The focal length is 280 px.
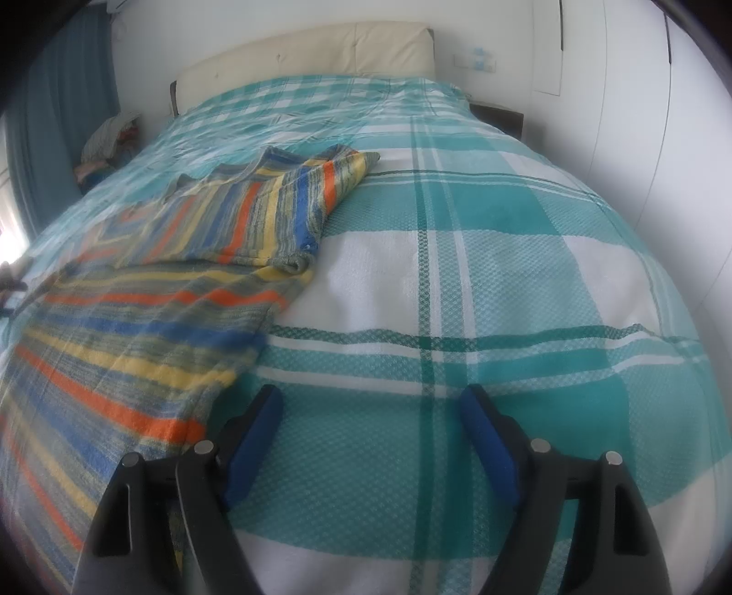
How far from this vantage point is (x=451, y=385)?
3.91 inches

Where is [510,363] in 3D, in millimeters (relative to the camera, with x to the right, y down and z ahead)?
(56, 20, 101)

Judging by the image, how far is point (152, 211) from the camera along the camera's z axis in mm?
254

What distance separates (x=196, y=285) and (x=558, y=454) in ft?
0.611

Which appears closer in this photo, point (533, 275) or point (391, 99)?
point (533, 275)

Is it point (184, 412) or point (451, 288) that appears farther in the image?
point (451, 288)

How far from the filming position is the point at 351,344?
0.116 m

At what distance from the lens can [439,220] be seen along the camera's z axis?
17.1cm

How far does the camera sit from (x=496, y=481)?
0.066 meters

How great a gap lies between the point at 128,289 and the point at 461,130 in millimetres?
450

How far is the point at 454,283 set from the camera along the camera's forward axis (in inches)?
5.26

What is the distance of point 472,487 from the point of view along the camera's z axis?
77 millimetres

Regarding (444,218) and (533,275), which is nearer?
(533,275)

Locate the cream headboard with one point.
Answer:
(311, 55)

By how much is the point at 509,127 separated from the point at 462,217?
1.396m

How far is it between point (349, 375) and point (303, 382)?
0.059ft

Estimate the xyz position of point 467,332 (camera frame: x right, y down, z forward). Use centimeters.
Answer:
(4.1, 0.8, 11.4)

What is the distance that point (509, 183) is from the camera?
0.201 m
